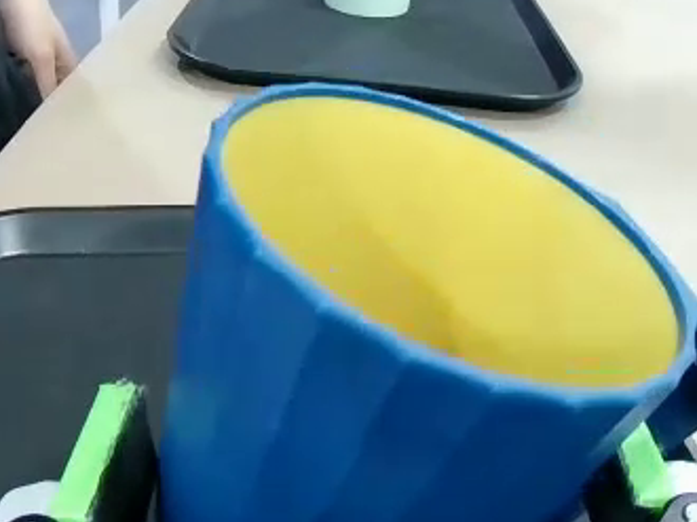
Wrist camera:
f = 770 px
The camera is separated from the point at x=514, y=75 by 47 cm.
The distance from the camera to the point at x=167, y=15 is 50 cm.
From the viewpoint of this photo, the point at x=205, y=62 is 42 cm away.
The point at x=106, y=138 is at a depth of 36 cm.
The camera sees the point at x=569, y=15 at a depth of 61 cm.
The vector from the point at x=311, y=43 to the point at x=167, y=15 has a length of 11 cm.
